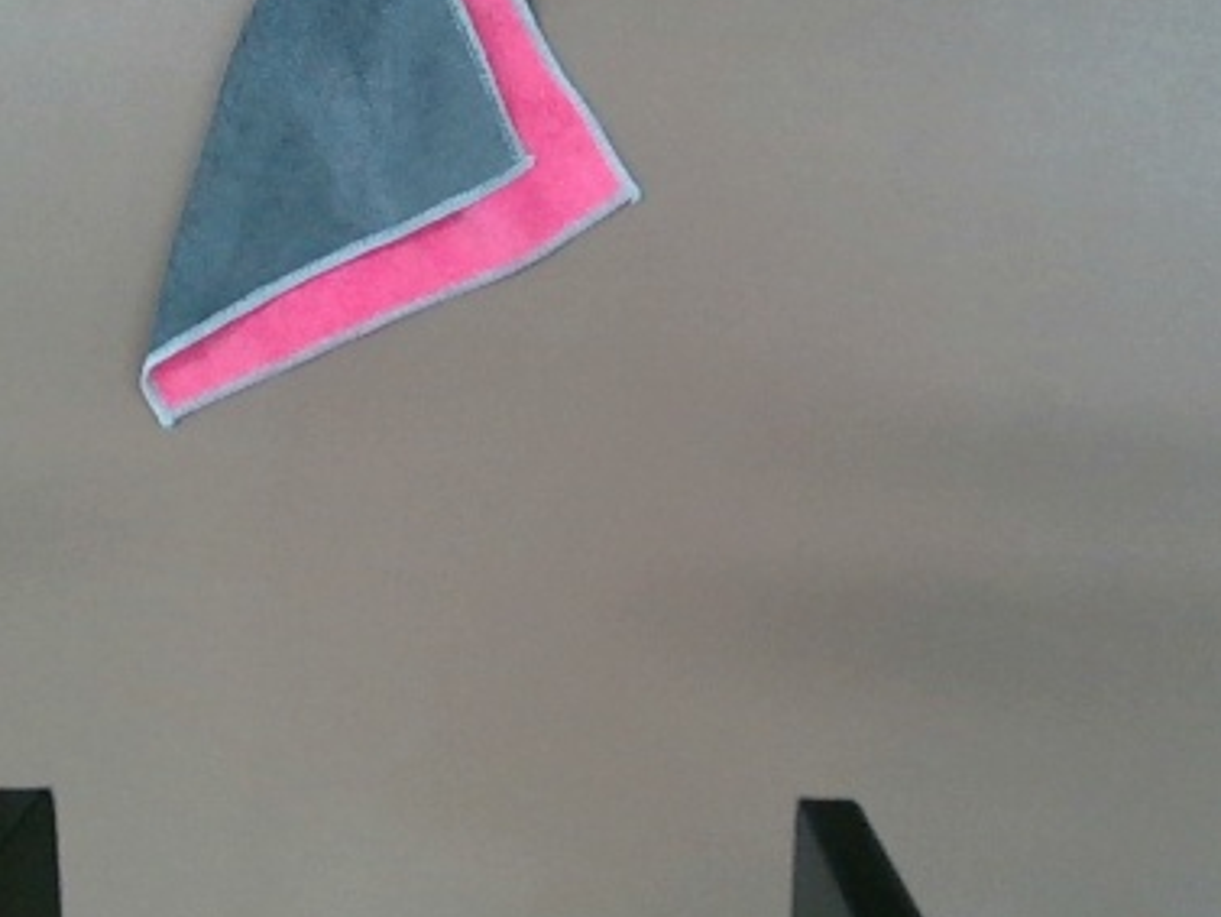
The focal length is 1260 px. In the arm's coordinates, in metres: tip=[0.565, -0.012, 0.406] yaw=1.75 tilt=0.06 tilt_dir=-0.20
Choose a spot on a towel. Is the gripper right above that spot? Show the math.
Towel: pixel (399, 153)
Spot straight below the gripper: (507, 343)
Error right in the picture ≈ -0.045 m
Error up in the picture ≈ 0.084 m
Picture right, in the arm's axes = (cos(yaw), sin(yaw)) = (cos(1.75), sin(1.75)) = (-0.178, 0.984)
Picture up, in the arm's axes = (-sin(yaw), cos(yaw)) = (-0.984, -0.178)
Move = error right × picture right + error up × picture up = -0.045 × (-0.178, 0.984) + 0.084 × (-0.984, -0.178) = (-0.075, -0.059) m
Target = tip + move = (0.565, -0.012) + (-0.075, -0.059) = (0.490, -0.071) m
Distance to move = √((-0.075)² + (-0.059)²) = 0.095 m
Lined up (within 0.02 m)? 0.095 ≥ 0.02, so no
